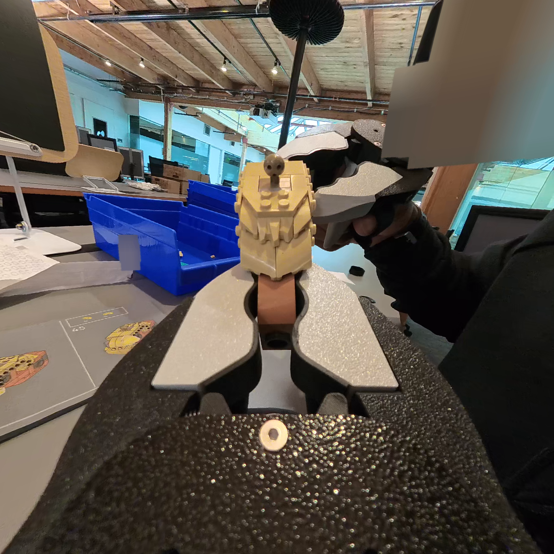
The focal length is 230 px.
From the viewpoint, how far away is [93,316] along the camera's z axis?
0.268m

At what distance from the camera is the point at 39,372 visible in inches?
7.43

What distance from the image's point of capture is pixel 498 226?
25.67 inches

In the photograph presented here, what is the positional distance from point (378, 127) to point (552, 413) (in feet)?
0.790

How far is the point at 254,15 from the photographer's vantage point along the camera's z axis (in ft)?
9.643

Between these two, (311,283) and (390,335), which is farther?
(311,283)

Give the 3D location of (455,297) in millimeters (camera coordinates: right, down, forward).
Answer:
(223, 26, 291)

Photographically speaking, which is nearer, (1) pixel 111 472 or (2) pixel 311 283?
(1) pixel 111 472

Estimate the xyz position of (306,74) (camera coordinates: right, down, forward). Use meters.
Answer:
(0.564, -3.909, 4.476)

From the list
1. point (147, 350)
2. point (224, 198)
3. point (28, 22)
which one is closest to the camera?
point (147, 350)

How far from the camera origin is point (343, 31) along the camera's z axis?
3.504m

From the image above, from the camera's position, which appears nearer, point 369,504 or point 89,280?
point 369,504

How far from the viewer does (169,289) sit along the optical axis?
0.354m

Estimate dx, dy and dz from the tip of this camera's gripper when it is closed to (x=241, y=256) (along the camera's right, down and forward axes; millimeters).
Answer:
(-15, 2, -36)

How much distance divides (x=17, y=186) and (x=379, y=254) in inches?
24.40

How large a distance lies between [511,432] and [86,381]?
322 millimetres

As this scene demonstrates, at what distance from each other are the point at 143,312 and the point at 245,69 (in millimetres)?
5999

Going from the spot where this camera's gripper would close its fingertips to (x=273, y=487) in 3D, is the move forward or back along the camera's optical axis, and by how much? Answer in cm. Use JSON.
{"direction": "back", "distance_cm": 10.1}

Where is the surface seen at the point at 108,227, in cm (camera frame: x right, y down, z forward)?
(-29.8, -8.8, 40.9)

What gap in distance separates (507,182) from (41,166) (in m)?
6.232

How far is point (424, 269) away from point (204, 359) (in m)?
0.282

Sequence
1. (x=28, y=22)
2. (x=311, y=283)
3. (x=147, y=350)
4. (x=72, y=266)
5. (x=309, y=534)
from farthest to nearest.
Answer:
1. (x=28, y=22)
2. (x=72, y=266)
3. (x=311, y=283)
4. (x=147, y=350)
5. (x=309, y=534)

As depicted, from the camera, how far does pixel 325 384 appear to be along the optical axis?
2.59 inches

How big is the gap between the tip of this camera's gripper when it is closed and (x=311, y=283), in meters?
0.046

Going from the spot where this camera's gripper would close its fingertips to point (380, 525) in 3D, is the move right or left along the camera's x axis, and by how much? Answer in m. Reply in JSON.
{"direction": "right", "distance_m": 0.018}

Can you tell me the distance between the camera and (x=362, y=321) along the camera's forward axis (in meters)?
0.083

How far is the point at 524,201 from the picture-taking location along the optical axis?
375.4cm
